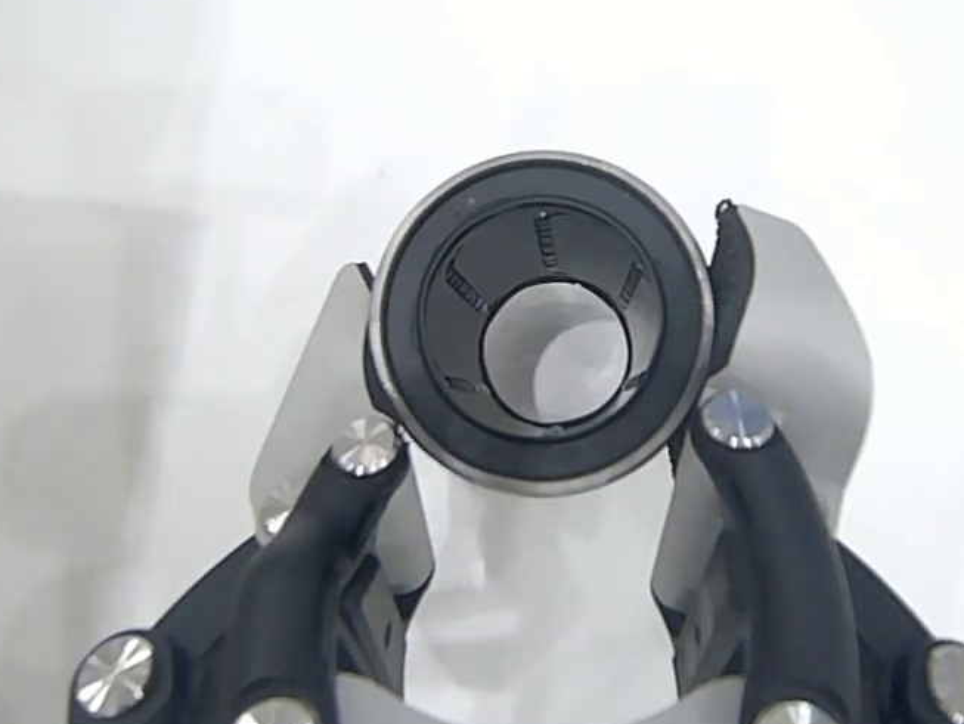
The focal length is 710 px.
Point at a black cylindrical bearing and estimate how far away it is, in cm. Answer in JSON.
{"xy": [530, 256], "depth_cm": 11.9}
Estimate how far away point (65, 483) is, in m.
0.181
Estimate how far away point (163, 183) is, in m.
0.197
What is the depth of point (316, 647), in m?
0.068
